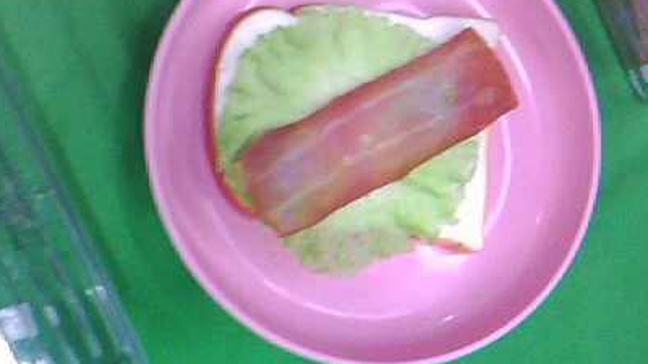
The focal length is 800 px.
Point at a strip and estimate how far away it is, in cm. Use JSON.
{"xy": [306, 169], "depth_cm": 34.8}
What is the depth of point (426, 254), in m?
0.388
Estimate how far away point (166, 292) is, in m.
0.368
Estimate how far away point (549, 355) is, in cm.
40.7
